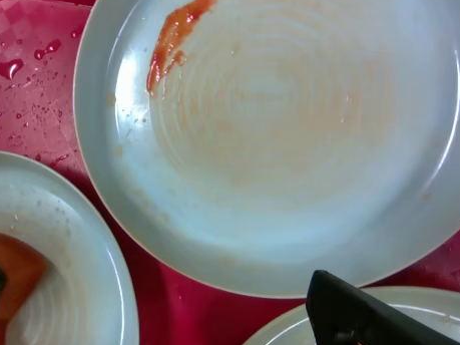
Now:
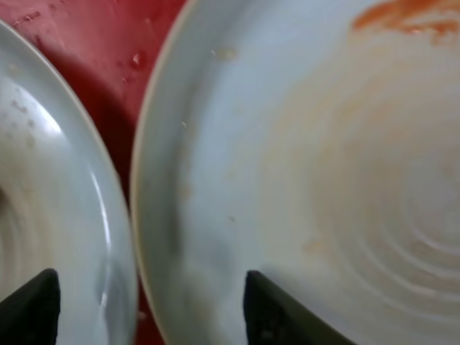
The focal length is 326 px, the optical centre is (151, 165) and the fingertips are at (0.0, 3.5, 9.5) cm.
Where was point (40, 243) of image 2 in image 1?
[78, 295]
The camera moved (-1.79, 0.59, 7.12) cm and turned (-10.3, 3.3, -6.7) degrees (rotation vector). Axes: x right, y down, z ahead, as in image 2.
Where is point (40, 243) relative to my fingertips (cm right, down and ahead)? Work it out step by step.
Match in image 1: (78, 295)
Lens distortion: small
Without the rotation = (78, 295) rotated by (10.3, -3.3, 6.7) degrees = (51, 223)
Disparity in y = 223 - 243 = -20 px
Pixels from centre = 223 - 165 = 58 px
Depth = (focal length * move down - pixels from centre * move ahead) / disparity = (326 * 0.59 - 58 * 7.12) / (-20) = (192.34 - 412.96) / (-20) = -220.62 / (-20) = 11.0 cm
Right of the camera = (x - centre x) * depth / focal length = (40 - 151) * 11.0 / 326 = -3.7 cm
Down from the camera = (y - centre y) * depth / focal length = (243 - 165) * 11.0 / 326 = 2.6 cm
From the fingertips = (right, down, depth) - fingertips = (-3.7, 2.6, 11.0) - (0.0, 3.5, 9.5) = (-3.7, -0.9, 1.5) cm
Would closing now pinch that exact spot? no
